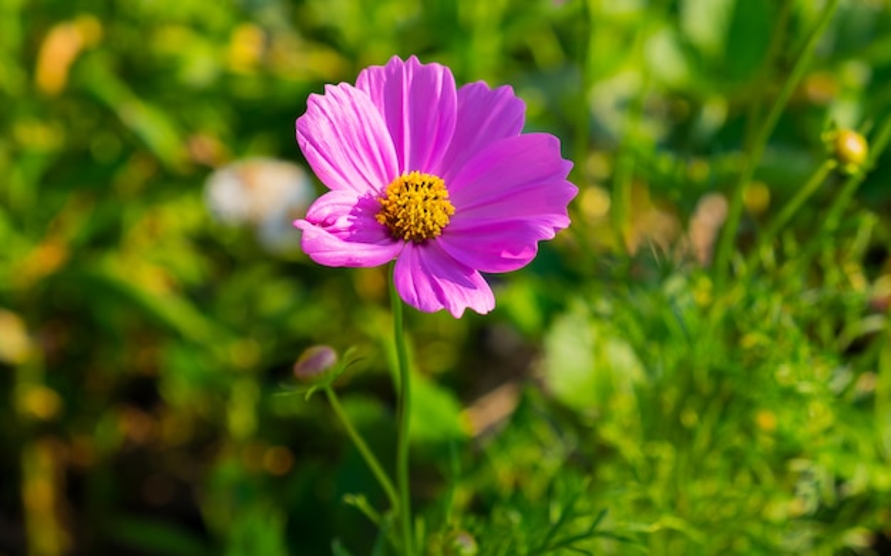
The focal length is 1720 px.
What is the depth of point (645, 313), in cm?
52.3
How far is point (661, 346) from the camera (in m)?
0.509
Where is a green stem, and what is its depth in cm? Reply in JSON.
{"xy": [363, 448], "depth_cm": 40.3}
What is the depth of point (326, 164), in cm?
39.9
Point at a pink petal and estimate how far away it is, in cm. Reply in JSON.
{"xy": [508, 204], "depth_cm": 40.9}
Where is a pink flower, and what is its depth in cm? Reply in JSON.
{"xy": [429, 182], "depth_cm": 41.1}
